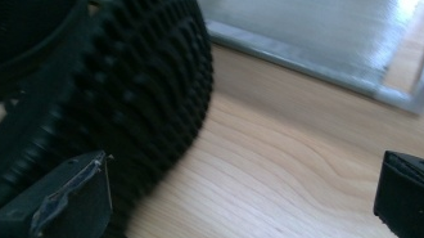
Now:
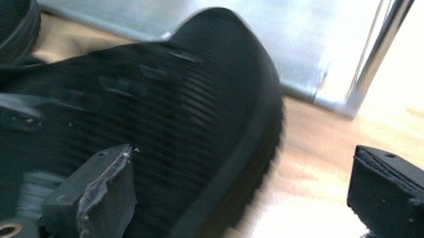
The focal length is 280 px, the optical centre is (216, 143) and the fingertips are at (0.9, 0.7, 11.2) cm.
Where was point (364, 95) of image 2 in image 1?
out of view
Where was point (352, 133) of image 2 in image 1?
[419, 132]
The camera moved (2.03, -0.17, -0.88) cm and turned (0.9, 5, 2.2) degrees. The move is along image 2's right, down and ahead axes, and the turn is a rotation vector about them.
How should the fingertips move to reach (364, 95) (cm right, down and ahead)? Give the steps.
Match in image 1: out of view, so can't triangulate
Depth ~ 21.4 cm
Right of the camera = (x - centre x) * depth / focal length = (364 - 216) * 21.4 / 280 = 11.3 cm
Down from the camera = (y - centre y) * depth / focal length = (95 - 143) * 21.4 / 280 = -3.7 cm
From the fingertips = (right, down, depth) - fingertips = (11.3, -3.7, 21.4) - (0.9, 0.7, 11.2) = (10.4, -4.4, 10.2) cm
Is that point where the fingertips would close? no
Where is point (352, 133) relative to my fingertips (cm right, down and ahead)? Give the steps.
Match in image 1: (419, 132)
Lens distortion: small
Corrected for the turn = (419, 132) rotated by (-0.9, -5, -2.2) degrees = (383, 130)
Shift in x = 383 - 352 = 31 px
Pixels from centre = 383 - 216 = 167 px
Depth = (focal length * move right - pixels from centre * move ahead) / shift = (280 * 2.03 - 167 * (-0.88)) / 31 = (568.4 - (-146.96)) / 31 = 715.36 / 31 = 23.1 cm
Right of the camera = (x - centre x) * depth / focal length = (352 - 216) * 23.1 / 280 = 11.2 cm
Down from the camera = (y - centre y) * depth / focal length = (133 - 143) * 23.1 / 280 = -0.8 cm
From the fingertips = (right, down, depth) - fingertips = (11.2, -0.8, 23.1) - (0.9, 0.7, 11.2) = (10.3, -1.5, 11.9) cm
Is that point where the fingertips would close? no
